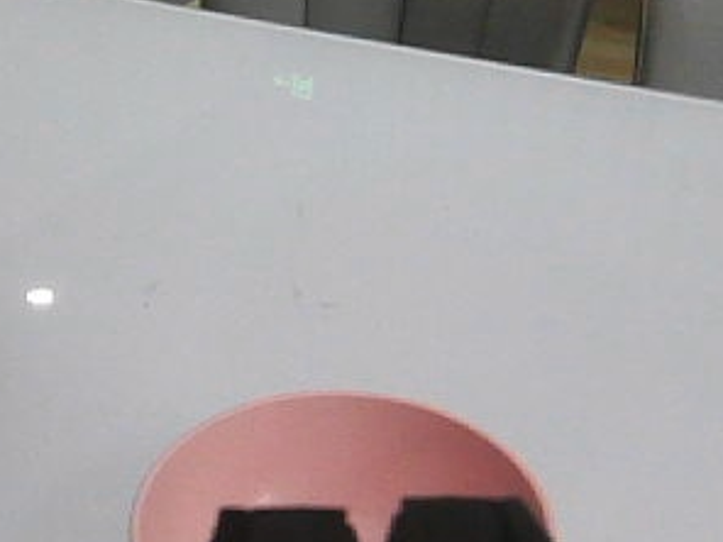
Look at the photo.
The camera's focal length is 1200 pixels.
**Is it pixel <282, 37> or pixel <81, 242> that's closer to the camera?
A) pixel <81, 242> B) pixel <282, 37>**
A

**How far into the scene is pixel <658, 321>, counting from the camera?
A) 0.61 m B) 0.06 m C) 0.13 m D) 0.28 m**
A

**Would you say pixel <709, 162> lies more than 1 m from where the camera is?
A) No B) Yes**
A

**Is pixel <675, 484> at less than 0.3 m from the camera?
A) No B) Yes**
A

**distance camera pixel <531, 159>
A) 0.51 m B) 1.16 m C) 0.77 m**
C

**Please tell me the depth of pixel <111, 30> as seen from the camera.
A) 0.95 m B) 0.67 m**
A

